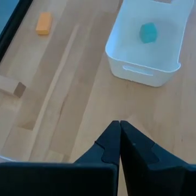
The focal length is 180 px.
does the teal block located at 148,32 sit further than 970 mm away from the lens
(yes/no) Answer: no
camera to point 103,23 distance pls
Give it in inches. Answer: 18.2 in
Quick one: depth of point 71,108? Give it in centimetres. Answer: 38.2 cm
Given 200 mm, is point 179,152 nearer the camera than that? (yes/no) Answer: no
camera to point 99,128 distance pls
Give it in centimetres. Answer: 36.0 cm
